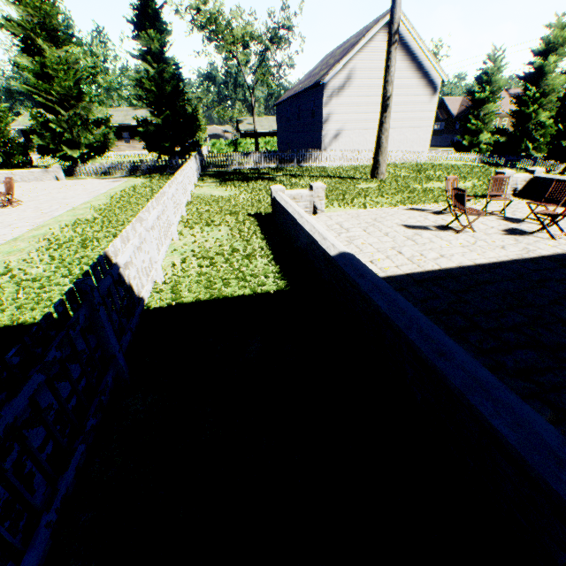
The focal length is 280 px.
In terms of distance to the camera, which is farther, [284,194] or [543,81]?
[543,81]

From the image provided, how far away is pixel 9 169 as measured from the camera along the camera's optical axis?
2327 cm

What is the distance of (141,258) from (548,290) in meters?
6.90

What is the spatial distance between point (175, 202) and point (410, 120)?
24115 mm

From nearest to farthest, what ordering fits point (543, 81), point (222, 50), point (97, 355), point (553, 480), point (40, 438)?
point (553, 480), point (40, 438), point (97, 355), point (543, 81), point (222, 50)

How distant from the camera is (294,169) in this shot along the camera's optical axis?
21625mm

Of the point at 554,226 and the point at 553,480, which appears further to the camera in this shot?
the point at 554,226

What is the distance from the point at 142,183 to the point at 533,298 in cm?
1944

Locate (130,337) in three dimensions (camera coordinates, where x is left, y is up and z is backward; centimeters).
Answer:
(199, -71, -370)

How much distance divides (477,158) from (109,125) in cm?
3108

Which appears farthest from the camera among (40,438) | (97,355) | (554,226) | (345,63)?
(345,63)

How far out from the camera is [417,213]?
9.39 meters

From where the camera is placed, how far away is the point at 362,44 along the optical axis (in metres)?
20.8

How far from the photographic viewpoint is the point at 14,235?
28.4ft

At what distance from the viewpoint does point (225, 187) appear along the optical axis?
15.8 metres

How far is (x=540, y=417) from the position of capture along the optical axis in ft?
6.13

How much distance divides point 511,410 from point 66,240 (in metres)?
10.00

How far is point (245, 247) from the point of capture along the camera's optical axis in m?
7.20

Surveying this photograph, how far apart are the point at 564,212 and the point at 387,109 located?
35.1 ft

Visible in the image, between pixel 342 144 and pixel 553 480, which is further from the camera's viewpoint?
pixel 342 144

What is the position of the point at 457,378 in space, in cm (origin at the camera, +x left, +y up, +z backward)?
(-135, -73, -218)

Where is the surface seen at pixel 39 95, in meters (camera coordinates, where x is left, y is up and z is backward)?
(17.47, 13.41, -20.30)

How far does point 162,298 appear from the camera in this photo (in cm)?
511
